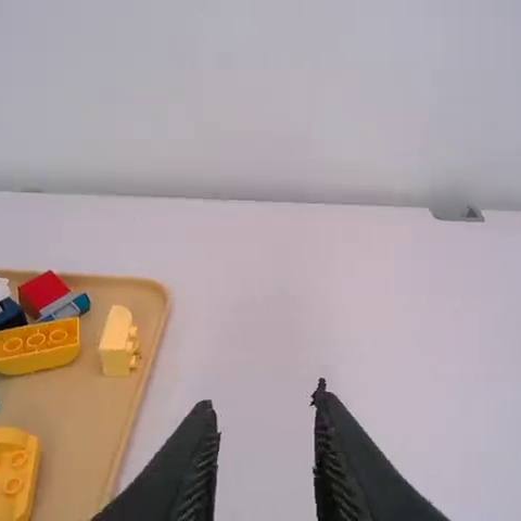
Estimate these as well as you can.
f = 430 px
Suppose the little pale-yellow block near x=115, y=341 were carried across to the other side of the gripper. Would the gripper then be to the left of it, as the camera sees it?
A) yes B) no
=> A) yes
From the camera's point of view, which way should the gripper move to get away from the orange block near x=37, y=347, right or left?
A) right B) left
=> A) right
